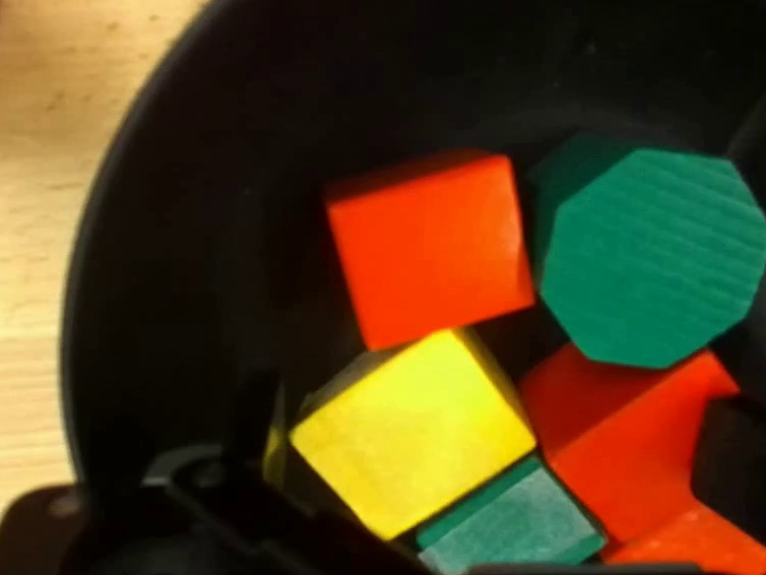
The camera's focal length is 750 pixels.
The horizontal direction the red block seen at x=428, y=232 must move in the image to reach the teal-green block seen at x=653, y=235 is right.
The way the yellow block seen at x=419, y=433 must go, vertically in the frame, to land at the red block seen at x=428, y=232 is up.
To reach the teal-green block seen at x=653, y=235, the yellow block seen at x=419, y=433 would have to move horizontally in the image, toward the right.
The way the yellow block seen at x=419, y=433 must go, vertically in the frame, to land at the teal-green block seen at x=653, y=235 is up.
